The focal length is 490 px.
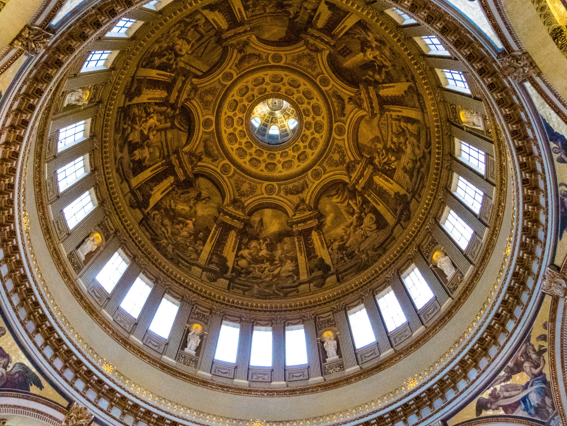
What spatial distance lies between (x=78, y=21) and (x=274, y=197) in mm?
21495

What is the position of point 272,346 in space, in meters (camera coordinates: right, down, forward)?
(-0.58, 7.10, 26.30)

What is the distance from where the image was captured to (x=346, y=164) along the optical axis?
33129mm

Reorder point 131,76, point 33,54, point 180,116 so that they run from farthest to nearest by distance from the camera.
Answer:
point 180,116
point 131,76
point 33,54

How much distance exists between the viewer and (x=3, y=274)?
16.9 meters

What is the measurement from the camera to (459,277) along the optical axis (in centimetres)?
2281

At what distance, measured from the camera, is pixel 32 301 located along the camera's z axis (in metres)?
17.9

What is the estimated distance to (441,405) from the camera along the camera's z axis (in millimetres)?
18765

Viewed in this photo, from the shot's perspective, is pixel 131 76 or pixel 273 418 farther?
pixel 131 76

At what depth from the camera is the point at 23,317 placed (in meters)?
17.5

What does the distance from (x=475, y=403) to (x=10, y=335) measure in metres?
16.5

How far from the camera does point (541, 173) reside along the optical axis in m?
15.7

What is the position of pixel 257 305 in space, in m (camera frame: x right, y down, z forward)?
(-1.56, 5.44, 29.01)

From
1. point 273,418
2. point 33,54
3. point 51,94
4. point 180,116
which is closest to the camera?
point 33,54

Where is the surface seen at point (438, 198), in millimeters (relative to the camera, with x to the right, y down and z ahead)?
(8458, -769, 27115)

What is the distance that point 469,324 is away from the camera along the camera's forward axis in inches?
794

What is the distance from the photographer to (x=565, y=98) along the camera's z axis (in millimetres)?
12734

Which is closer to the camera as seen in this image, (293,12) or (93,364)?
(93,364)

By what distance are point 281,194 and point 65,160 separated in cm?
1512

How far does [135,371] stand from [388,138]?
19.6 m

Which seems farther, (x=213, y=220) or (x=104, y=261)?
(x=213, y=220)

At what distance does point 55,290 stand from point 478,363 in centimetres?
1688

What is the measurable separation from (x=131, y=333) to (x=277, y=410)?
768cm
